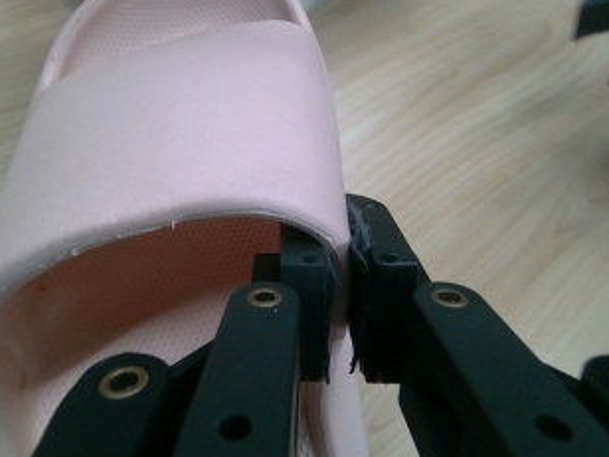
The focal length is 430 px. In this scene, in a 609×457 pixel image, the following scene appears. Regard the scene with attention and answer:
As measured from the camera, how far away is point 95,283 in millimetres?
134

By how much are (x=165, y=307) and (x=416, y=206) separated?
163 mm

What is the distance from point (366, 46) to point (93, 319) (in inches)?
9.43

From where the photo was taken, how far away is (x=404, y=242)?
0.090 m

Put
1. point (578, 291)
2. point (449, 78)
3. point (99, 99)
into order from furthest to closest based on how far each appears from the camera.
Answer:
point (449, 78) > point (578, 291) > point (99, 99)

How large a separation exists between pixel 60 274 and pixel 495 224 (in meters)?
0.244

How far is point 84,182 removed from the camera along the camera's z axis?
88 mm

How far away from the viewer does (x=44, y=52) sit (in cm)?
20.5

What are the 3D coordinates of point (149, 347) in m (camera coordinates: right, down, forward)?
(-0.051, 0.039, 0.140)

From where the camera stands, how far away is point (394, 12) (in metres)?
0.306

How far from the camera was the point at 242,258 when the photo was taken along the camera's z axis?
0.149 metres

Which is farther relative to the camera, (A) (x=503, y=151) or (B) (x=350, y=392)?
(A) (x=503, y=151)

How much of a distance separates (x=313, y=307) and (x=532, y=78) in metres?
0.337

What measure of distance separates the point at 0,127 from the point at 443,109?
0.256 meters

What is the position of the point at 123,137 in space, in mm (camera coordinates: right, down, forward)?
(-41, -21, 95)

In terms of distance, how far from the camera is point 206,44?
12.4cm

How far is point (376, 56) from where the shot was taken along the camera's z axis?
0.285m

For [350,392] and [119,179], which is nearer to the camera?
[119,179]

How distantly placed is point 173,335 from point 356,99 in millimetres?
186

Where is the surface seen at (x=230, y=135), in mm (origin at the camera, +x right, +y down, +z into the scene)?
(-16, -21, 94)

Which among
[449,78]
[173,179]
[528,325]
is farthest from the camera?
[449,78]

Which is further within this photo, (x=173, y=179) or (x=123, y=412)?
(x=173, y=179)

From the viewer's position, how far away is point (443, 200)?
0.266 m
